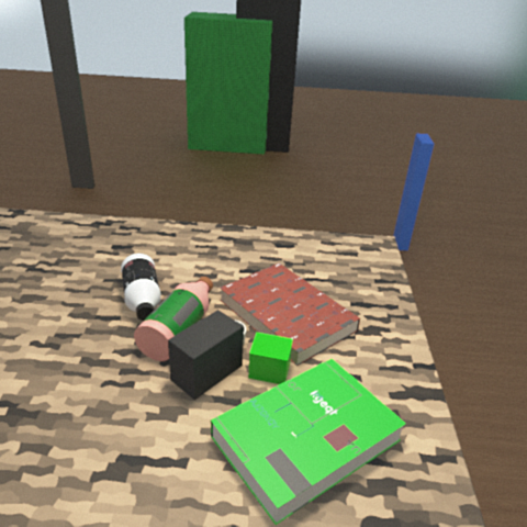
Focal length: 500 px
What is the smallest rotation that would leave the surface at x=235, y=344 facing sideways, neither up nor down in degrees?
0°
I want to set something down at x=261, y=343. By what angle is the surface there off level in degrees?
0°
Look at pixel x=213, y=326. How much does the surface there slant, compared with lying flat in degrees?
0°
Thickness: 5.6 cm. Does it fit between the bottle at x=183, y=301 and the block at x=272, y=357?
yep
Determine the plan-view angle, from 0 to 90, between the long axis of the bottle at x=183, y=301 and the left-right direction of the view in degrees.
68°
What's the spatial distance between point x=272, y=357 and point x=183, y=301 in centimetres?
17.9 cm
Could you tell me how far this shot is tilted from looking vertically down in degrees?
57°
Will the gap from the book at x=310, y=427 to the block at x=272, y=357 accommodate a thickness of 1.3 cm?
yep
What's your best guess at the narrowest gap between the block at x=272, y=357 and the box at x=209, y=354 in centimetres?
1.5 cm
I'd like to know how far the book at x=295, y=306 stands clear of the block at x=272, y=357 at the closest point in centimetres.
0.5 cm
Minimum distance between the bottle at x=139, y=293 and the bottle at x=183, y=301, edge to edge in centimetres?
0.6 cm
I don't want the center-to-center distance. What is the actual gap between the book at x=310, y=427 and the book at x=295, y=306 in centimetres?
4.0 cm
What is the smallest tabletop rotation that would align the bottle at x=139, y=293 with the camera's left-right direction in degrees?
73°
